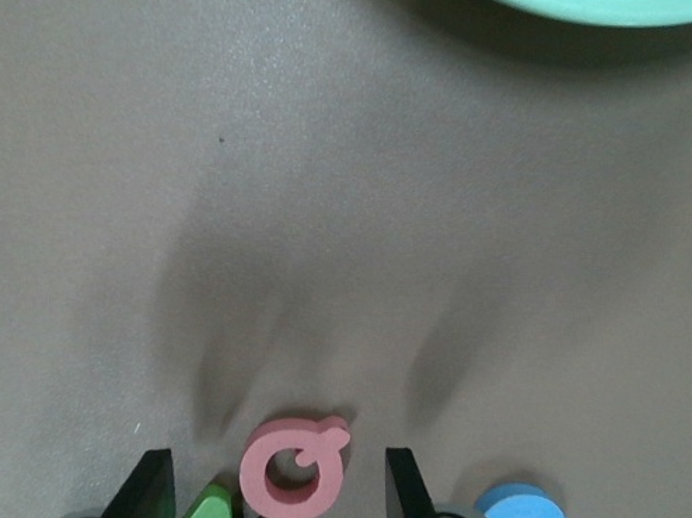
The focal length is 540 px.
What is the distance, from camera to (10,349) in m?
0.161

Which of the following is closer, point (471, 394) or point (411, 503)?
point (411, 503)

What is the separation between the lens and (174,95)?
0.514 feet

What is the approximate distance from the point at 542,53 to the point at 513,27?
0.012 m

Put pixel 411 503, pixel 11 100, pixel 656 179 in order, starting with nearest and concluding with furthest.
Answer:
1. pixel 411 503
2. pixel 11 100
3. pixel 656 179

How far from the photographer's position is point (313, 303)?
0.169 meters

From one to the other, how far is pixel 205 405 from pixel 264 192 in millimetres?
70

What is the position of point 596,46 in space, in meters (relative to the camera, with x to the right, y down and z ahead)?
(0.074, -0.063, 0.166)

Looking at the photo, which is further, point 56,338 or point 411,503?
point 56,338

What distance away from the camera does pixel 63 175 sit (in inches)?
6.15

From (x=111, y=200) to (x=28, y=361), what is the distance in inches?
2.26

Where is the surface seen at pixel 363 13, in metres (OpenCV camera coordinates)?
(0.005, -0.071, 0.158)

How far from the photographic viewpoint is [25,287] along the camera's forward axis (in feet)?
0.521

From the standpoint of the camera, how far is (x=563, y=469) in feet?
0.608

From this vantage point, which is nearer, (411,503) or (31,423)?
(411,503)

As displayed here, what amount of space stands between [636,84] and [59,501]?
22.4 cm

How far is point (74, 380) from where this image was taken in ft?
0.538

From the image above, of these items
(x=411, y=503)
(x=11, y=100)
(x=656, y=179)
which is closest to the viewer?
(x=411, y=503)

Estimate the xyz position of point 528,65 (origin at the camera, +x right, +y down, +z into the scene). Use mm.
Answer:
(54, -57, 165)

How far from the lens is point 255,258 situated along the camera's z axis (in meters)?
0.165

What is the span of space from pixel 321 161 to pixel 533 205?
0.219 ft

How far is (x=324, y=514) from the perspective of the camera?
0.585 feet

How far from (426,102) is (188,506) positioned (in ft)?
0.489
